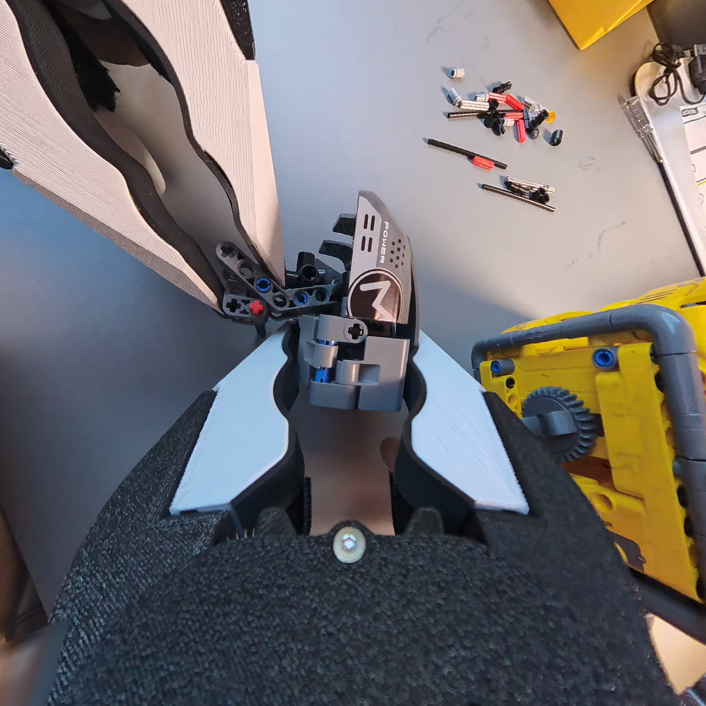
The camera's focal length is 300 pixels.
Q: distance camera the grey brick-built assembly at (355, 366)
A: 9.3 cm
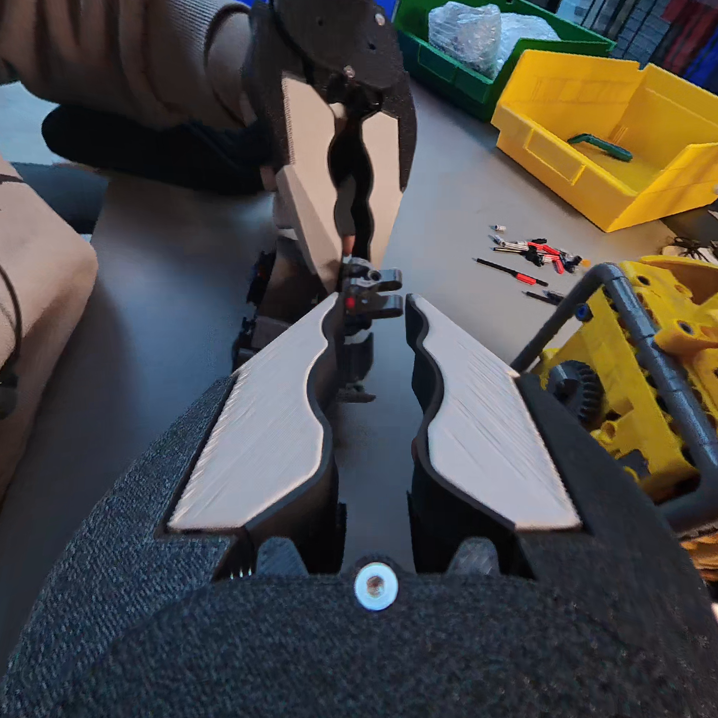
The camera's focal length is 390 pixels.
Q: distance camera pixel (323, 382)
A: 10.1 cm
